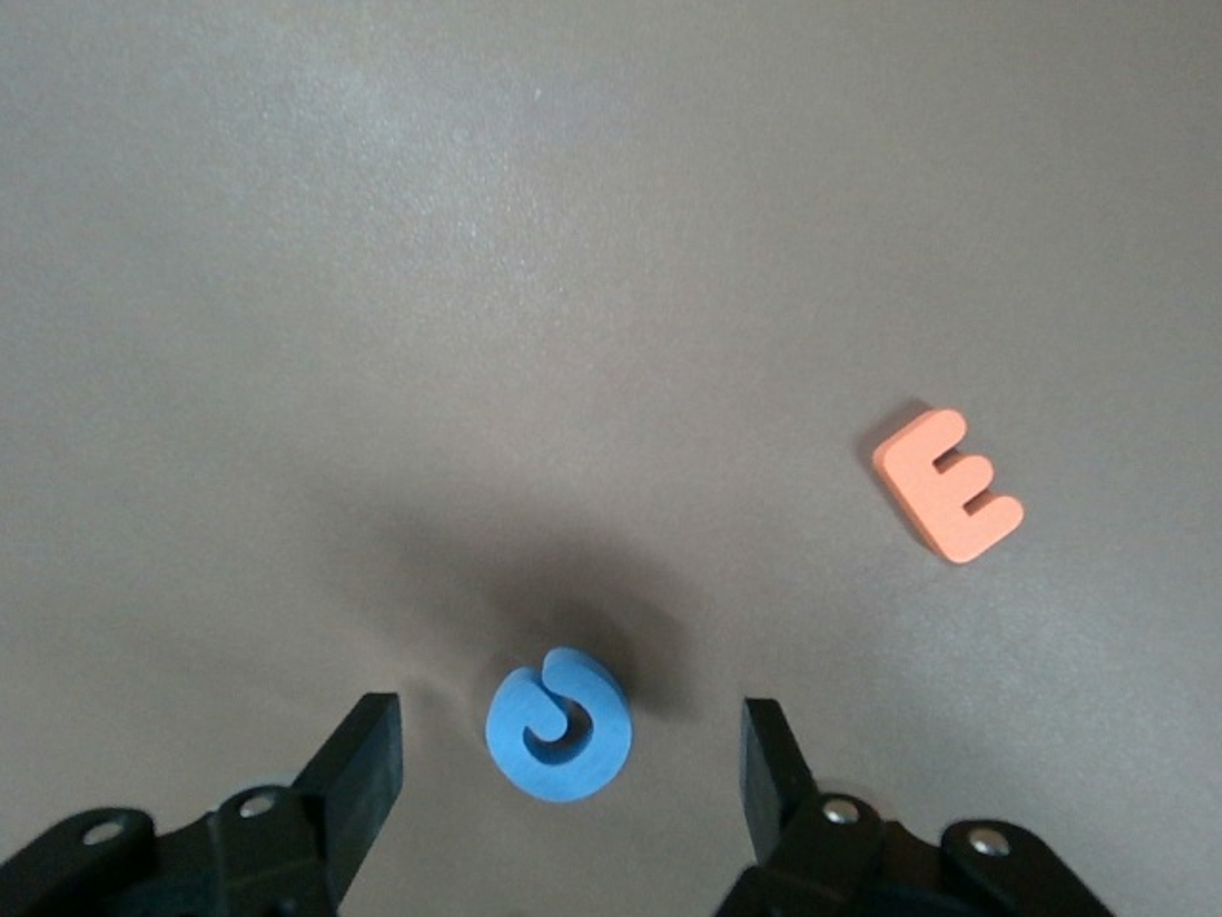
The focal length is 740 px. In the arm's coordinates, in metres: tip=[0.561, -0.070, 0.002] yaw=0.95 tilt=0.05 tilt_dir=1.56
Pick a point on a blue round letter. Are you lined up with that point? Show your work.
Blue round letter: pixel (556, 726)
Where the gripper would land: (570, 745)
Offset right in the picture: about -0.003 m
Offset up in the picture: about 0.004 m
Picture right, in the arm's axes = (cos(yaw), sin(yaw)) = (cos(0.95), sin(0.95)) = (0.582, 0.813)
Picture up, in the arm's axes = (-sin(yaw), cos(yaw)) = (-0.813, 0.582)
Move = offset right * picture right + offset up * picture up = -0.003 * (0.582, 0.813) + 0.004 * (-0.813, 0.582) = (-0.005, 0.000) m
Target = tip + move = (0.561, -0.070) + (-0.005, 0.000) = (0.556, -0.070) m
Distance to move = sqrt((-0.005)^2 + 0.000^2) = 0.005 m
Lined up (within 0.02 m)? 0.005 < 0.02, so yes
